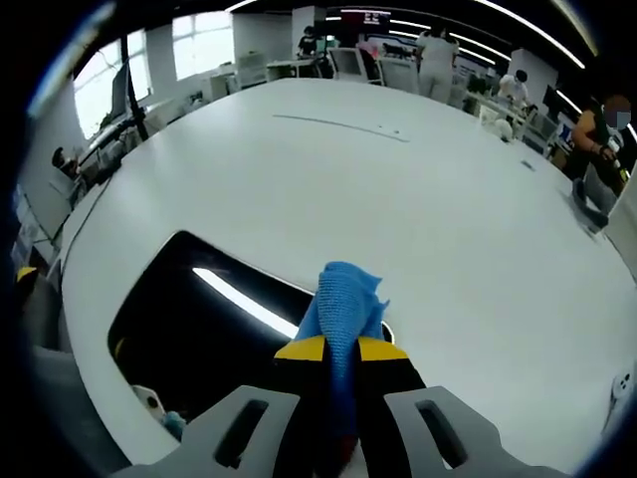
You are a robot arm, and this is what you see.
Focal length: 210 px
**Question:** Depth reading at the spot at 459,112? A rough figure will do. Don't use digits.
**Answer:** Sixty-two centimetres.

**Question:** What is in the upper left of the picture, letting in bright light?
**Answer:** Windows

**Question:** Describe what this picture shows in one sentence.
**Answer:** A gripper with yellow-marked tips holds a blue cloth over a glossy black panel on a white table, with people and desks in a bright office behind.

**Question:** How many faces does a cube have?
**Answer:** Six

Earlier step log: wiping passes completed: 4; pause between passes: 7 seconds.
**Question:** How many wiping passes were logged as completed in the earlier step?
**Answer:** 4 passes

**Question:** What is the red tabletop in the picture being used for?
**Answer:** The tabletop is white, not red.

